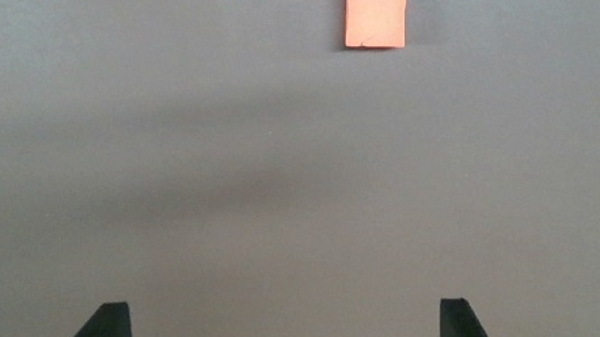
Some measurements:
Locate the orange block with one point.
376,21

